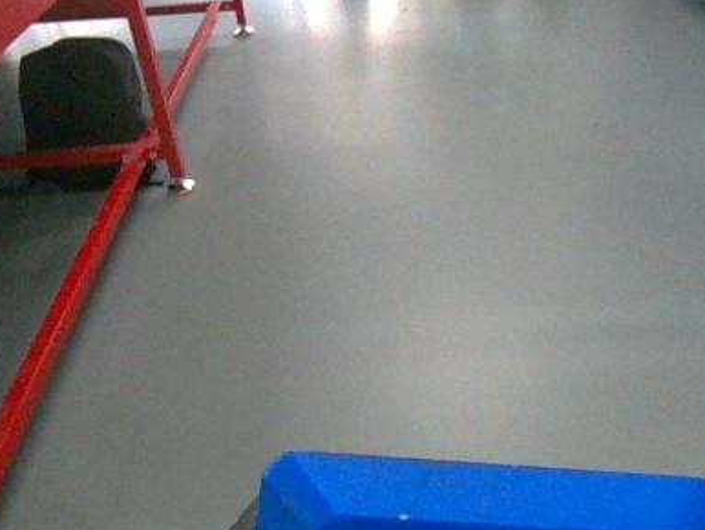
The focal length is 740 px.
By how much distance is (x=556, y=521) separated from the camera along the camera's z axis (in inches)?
2.38

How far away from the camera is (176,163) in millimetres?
2200

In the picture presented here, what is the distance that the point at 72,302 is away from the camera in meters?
1.593

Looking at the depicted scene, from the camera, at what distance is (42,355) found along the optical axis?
4.765ft

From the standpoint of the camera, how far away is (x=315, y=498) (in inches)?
2.48

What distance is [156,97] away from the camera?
2073 mm

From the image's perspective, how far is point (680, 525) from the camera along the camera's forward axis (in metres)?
0.060
